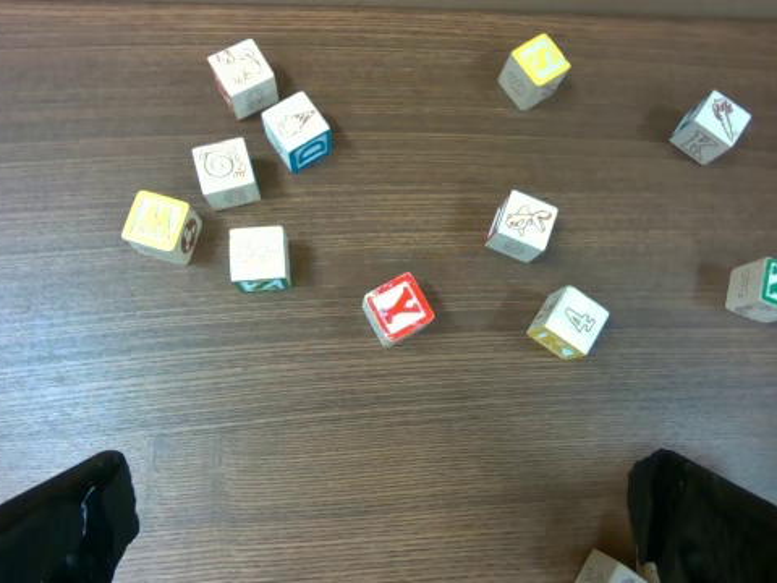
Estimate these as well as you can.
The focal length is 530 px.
> How far is it from the fingertips to the red-marked cube at (x=395, y=305)? Reply in plain English.
The red-marked cube at (x=395, y=305) lies roughly 19.8 cm from the fingertips.
> How far is it from the fingertips to the pale wooden cube at (x=161, y=225)? Reply in plain English.
The pale wooden cube at (x=161, y=225) lies roughly 24.2 cm from the fingertips.
> How far is it from the fingertips to the plain cube at (x=248, y=88)? Reply in plain English.
The plain cube at (x=248, y=88) lies roughly 28.2 cm from the fingertips.
